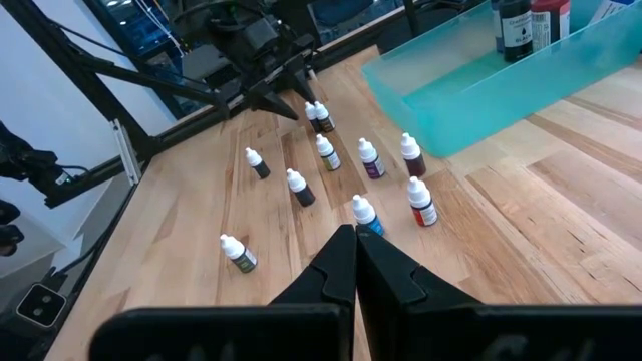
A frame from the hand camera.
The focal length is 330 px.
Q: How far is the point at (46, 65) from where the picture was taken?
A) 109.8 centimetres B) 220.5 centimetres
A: B)
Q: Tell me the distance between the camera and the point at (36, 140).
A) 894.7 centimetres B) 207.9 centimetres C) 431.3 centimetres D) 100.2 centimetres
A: B)
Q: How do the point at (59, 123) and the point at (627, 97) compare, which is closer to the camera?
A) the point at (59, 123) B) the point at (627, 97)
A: B)
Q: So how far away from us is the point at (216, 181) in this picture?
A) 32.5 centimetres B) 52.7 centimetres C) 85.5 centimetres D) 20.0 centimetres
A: B)
